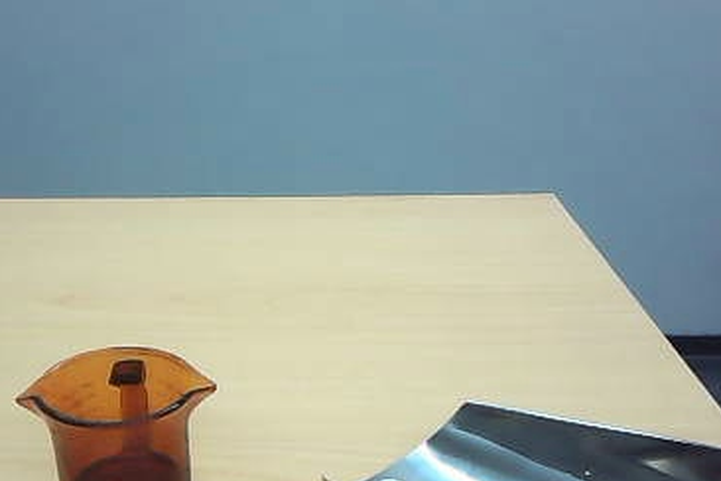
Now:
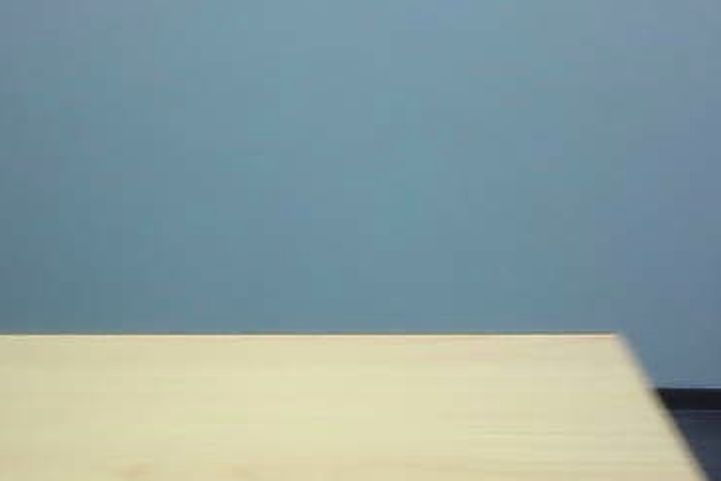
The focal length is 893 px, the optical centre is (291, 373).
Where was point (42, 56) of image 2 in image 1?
out of view
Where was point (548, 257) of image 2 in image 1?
hidden
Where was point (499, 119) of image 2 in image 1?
[438, 59]
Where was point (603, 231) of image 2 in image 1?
[541, 175]
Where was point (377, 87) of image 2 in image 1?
[317, 24]
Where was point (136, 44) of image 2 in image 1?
out of view
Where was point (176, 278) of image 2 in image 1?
hidden
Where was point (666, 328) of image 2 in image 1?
hidden
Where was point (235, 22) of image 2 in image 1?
out of view
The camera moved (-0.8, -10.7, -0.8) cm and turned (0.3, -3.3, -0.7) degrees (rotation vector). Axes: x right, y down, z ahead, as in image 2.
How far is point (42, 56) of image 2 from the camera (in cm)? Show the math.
Same point in image 1: out of view, so can't triangulate
Depth by eye ≈ 166.8 cm
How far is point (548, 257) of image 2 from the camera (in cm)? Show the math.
Same point in image 1: hidden, so can't triangulate
Depth by eye ≈ 193.6 cm
